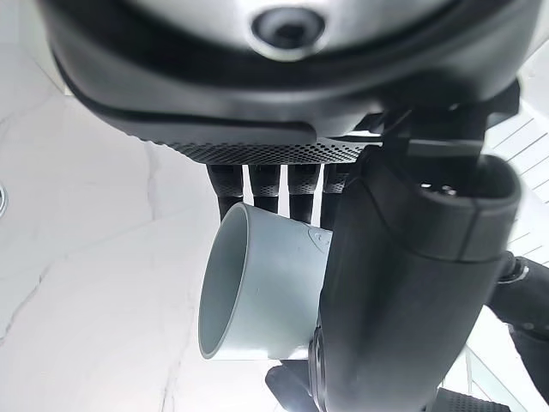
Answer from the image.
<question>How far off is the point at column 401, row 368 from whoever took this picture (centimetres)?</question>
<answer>6.6 cm.</answer>
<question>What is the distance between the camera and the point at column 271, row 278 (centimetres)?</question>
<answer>10.1 cm.</answer>
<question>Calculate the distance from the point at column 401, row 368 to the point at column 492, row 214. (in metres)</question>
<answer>0.044 m.</answer>
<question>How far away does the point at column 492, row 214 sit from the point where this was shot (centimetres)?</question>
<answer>4.8 cm.</answer>
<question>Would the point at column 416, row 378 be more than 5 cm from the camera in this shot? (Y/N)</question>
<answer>Y.</answer>
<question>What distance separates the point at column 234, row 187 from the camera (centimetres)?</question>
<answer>14.5 cm.</answer>
